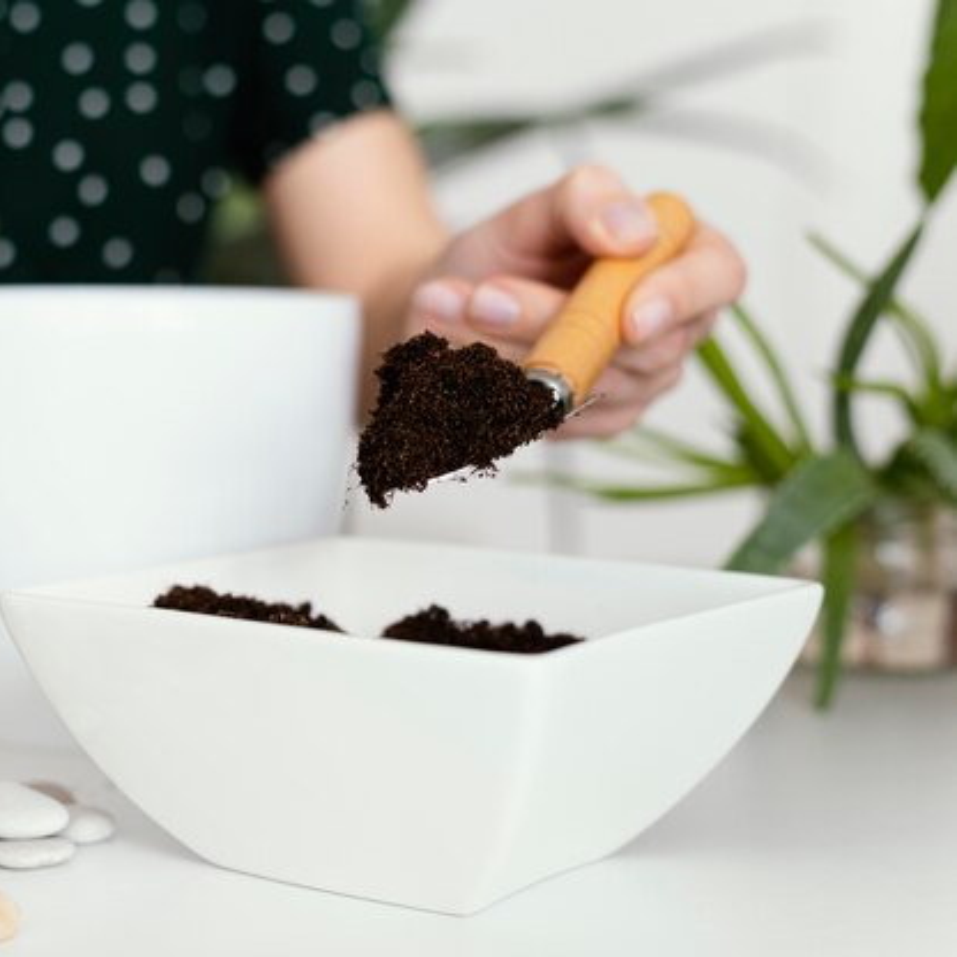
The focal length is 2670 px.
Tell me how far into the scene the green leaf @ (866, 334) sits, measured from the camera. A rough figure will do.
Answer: 87 centimetres
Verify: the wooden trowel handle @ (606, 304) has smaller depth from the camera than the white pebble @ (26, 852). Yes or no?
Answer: no
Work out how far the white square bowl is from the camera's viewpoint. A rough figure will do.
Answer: 60 centimetres
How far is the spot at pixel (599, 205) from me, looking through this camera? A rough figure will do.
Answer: 79 centimetres
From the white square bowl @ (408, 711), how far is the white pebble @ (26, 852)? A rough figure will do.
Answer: 11 centimetres
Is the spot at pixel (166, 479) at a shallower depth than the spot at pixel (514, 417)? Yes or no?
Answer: no
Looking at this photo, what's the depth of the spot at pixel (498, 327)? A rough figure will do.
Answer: 79 centimetres
